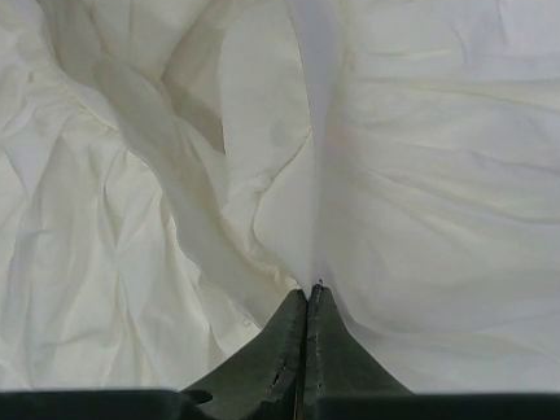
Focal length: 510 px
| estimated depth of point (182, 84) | 23 cm. |
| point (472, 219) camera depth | 19 cm. |
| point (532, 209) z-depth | 19 cm. |
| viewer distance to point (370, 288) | 21 cm. |
